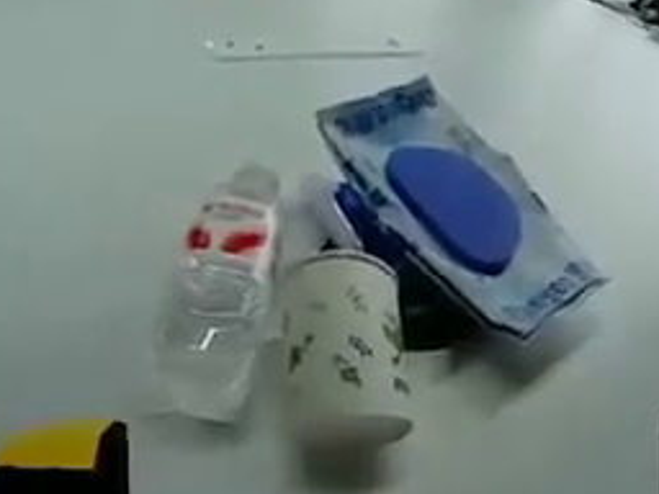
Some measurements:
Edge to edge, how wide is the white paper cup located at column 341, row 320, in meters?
0.053 m
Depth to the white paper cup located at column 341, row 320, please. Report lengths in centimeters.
23.8 cm
